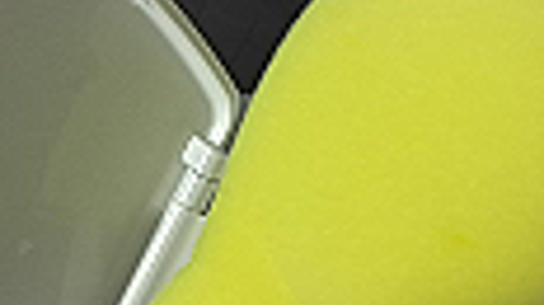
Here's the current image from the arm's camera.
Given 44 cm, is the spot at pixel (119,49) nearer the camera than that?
Yes.
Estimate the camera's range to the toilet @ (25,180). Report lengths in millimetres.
237 mm.
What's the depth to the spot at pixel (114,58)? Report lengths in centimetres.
23.9 cm.
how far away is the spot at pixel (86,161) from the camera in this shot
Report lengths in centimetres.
25.0 cm.
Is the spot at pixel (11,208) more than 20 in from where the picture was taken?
No.
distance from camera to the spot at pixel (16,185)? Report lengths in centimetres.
23.6 cm.
